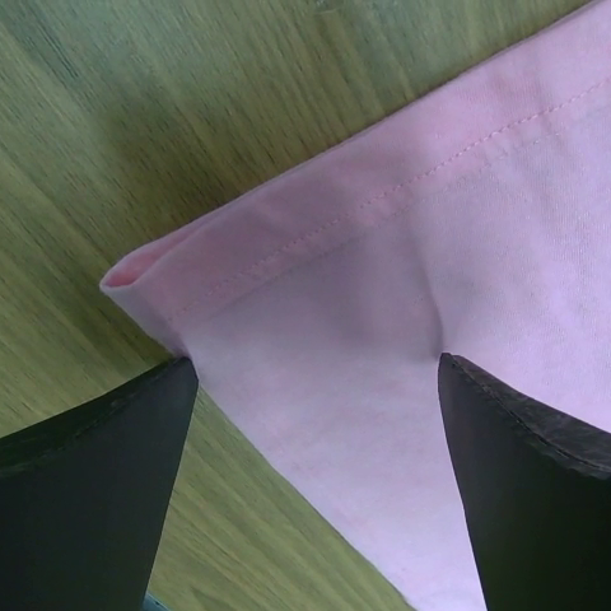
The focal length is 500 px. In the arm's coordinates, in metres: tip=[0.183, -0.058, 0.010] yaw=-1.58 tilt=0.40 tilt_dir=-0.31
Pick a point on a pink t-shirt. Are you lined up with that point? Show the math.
Pink t-shirt: at (532, 223)
Where the gripper would land: (314, 363)
Gap right in the picture ≈ 0.061 m
Gap up in the picture ≈ 0.043 m
Picture right, in the arm's axes = (cos(yaw), sin(yaw)) = (cos(-1.58), sin(-1.58)) = (-0.009, -1.000)
Picture up, in the arm's axes = (-sin(yaw), cos(yaw)) = (1.000, -0.009)
Move = gap right * picture right + gap up * picture up = 0.061 * (-0.009, -1.000) + 0.043 * (1.000, -0.009) = (0.042, -0.061) m
New position = tip + move = (0.183, -0.058) + (0.042, -0.061) = (0.225, -0.119) m
Length of the move = sqrt(0.042^2 + (-0.061)^2) = 0.074 m
Lined up (within 0.02 m)? 0.074 >= 0.02, so no
